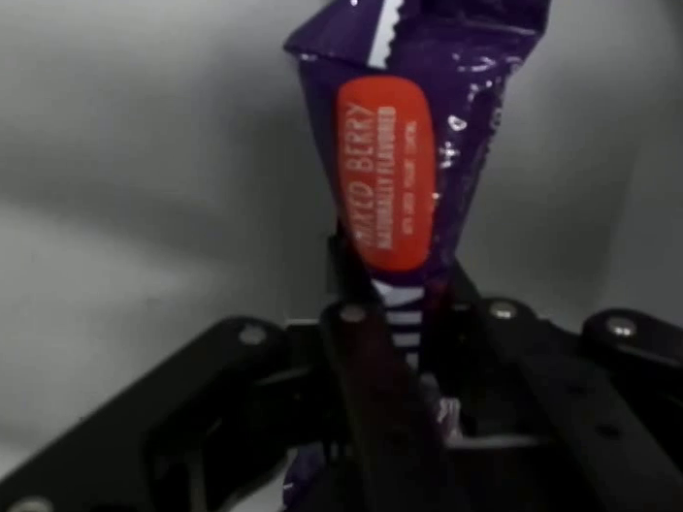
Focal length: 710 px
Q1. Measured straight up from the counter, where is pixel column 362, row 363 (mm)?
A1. 76

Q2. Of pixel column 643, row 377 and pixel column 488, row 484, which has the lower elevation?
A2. pixel column 643, row 377

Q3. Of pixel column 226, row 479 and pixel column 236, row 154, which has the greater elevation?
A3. pixel column 226, row 479

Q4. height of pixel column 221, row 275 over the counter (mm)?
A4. 0

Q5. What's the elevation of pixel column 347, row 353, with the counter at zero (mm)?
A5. 73

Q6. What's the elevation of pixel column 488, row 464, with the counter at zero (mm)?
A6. 92

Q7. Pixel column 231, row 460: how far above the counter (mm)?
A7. 73

